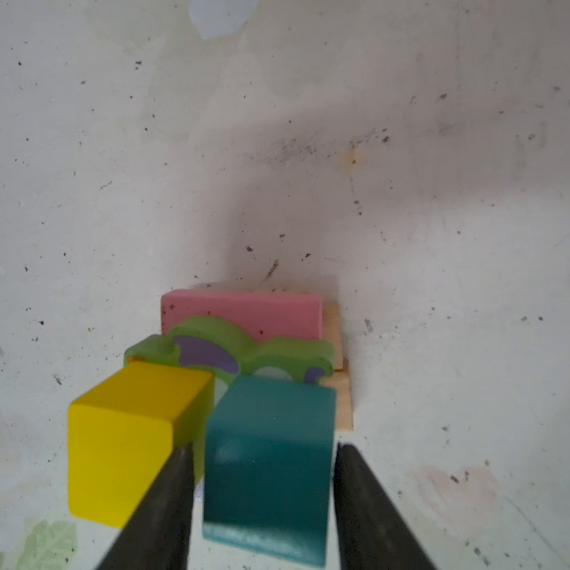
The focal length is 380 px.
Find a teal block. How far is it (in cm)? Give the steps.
Pixel: (269, 467)
Endpoints: (205, 464), (331, 475)
Apparent span = sqrt((331 - 205)^2 + (475 - 464)^2) = 126 px
Actual span: about 2.9 cm
Depth = focal length * actual span / apparent span = 380 * 2.9 / 126 = 8.7 cm
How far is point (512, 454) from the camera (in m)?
0.162
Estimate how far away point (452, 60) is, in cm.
15.7
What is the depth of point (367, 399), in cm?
17.4
